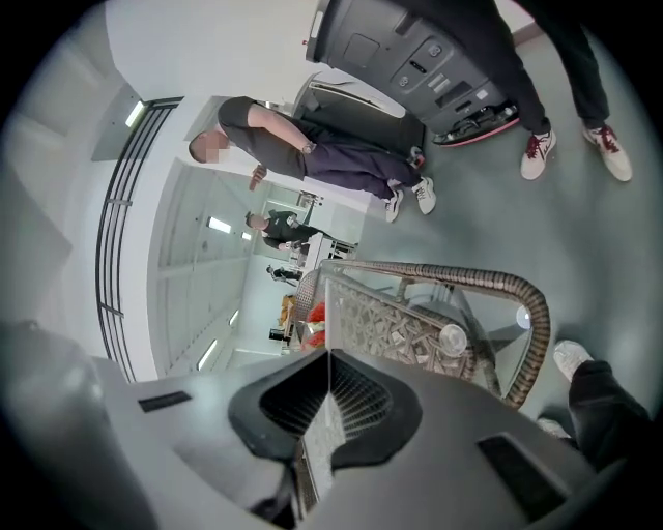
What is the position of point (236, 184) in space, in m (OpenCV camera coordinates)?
(-2.313, -2.028, 3.162)

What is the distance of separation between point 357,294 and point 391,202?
1.107m

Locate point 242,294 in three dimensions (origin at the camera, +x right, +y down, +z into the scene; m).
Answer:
(-3.144, 0.908, 5.010)

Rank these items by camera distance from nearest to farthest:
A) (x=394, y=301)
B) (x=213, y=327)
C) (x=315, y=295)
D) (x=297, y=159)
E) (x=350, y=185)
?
(x=394, y=301) → (x=315, y=295) → (x=297, y=159) → (x=350, y=185) → (x=213, y=327)

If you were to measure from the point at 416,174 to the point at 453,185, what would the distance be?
227 millimetres

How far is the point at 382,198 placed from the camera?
1.159 m

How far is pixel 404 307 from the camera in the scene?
196mm

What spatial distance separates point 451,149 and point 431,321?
3.860 feet

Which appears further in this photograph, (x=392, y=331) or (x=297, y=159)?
(x=297, y=159)

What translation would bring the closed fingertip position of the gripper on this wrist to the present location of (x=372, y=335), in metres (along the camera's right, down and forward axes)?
(0.075, 0.062, 0.144)

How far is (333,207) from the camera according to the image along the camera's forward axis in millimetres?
4052

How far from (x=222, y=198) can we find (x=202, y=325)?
2796 mm

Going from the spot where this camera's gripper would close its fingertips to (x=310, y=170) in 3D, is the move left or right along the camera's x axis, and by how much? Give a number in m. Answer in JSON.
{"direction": "left", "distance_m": 0.122}

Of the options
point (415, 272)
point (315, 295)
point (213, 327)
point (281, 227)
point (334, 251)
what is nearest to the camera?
point (415, 272)

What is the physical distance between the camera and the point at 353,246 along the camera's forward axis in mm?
1792

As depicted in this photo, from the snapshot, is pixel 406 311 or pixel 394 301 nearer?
pixel 406 311

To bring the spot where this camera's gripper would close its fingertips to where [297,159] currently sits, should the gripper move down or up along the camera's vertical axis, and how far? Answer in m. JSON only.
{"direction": "up", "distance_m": 0.633}

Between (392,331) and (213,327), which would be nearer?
(392,331)

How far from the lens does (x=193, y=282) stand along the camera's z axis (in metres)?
2.284

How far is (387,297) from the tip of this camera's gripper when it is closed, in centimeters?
16.2

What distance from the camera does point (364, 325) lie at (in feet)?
0.919

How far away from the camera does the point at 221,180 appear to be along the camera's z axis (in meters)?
2.467

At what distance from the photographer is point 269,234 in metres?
1.991

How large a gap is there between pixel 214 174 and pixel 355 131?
2777 mm

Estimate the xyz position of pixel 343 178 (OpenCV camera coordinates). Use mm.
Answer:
(72, -602, 956)

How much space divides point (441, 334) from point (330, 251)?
62.66 inches

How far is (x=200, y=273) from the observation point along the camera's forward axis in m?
2.496
